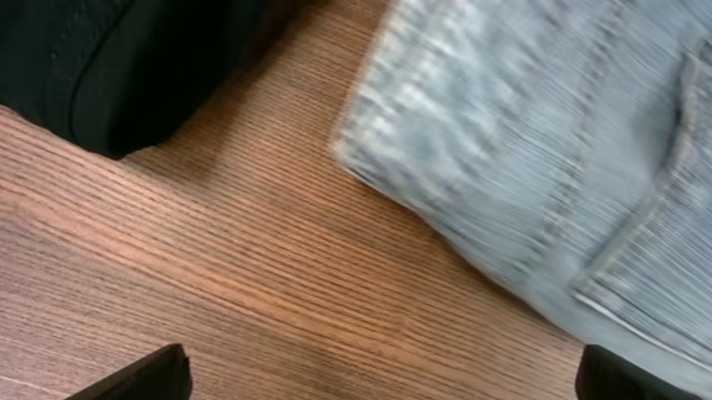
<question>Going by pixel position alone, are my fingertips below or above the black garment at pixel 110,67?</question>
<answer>below</answer>
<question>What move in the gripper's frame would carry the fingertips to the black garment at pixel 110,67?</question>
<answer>3.2in left; 2.4in up; 2.2in forward</answer>
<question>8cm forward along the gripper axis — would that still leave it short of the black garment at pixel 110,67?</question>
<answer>no</answer>
